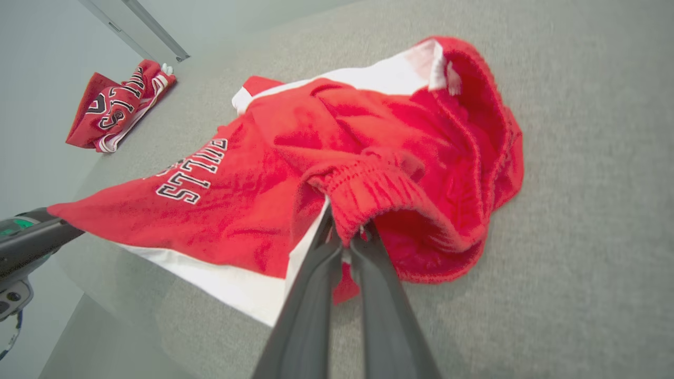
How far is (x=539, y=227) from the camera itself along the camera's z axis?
0.423 feet

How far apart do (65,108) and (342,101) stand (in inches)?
38.17

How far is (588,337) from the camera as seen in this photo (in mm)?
105

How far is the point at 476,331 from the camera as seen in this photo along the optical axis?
0.124 meters

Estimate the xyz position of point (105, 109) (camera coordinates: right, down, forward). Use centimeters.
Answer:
(-40.4, -13.7, 43.4)

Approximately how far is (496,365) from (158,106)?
1.806 ft

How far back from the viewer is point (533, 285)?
121 millimetres

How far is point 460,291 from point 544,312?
36 mm

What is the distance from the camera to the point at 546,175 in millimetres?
138

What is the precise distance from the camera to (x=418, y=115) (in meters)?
0.160

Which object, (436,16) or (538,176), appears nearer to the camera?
(538,176)

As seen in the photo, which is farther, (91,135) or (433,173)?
(91,135)

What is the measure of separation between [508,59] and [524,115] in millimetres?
54

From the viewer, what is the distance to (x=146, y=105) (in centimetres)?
45.1

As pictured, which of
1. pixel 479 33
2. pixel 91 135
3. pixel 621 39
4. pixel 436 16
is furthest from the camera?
pixel 91 135

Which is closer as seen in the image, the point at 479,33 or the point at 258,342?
the point at 258,342

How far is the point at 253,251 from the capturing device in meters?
0.171

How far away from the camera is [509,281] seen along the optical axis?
4.93 inches

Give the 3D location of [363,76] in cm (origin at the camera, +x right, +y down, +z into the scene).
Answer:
(2.1, -9.0, 20.9)

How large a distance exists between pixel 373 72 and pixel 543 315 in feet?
0.615

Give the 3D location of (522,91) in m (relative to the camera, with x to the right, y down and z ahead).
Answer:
(0.120, -0.063, 0.166)

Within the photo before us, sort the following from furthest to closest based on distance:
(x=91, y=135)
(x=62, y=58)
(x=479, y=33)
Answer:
1. (x=62, y=58)
2. (x=91, y=135)
3. (x=479, y=33)

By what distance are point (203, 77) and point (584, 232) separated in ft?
1.598
